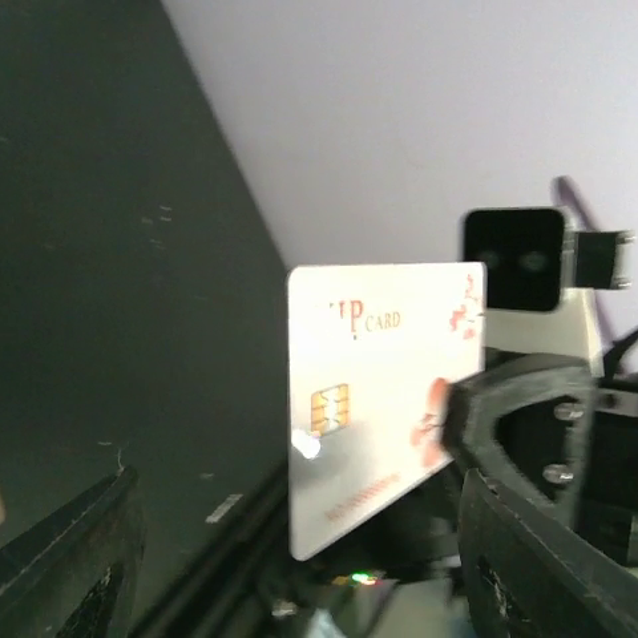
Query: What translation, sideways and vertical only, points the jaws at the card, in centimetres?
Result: Right: 2 centimeters, then up: 2 centimeters.
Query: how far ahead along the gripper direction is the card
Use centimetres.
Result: 3 centimeters.
